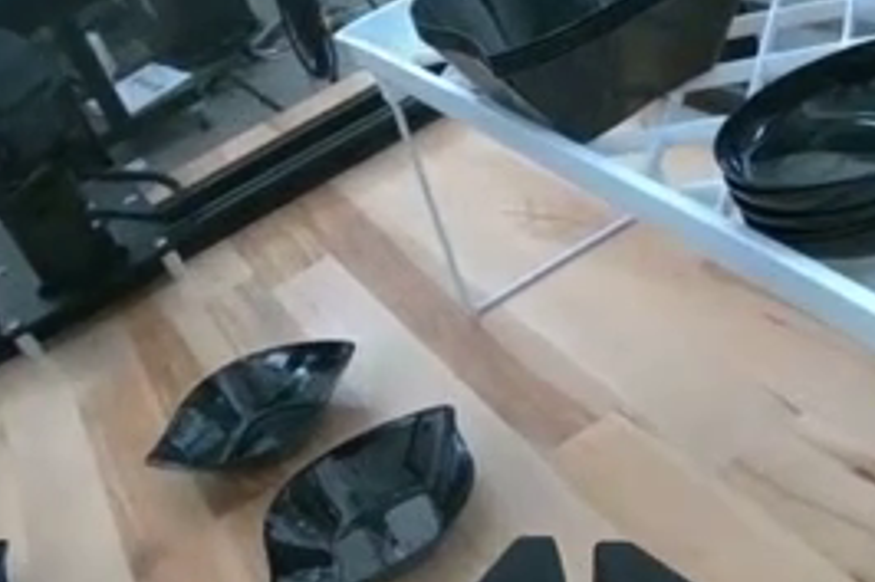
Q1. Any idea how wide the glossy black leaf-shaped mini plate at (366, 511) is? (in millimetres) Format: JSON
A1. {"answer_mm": 88}

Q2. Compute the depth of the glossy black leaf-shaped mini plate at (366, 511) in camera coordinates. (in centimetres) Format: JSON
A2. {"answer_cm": 42.4}

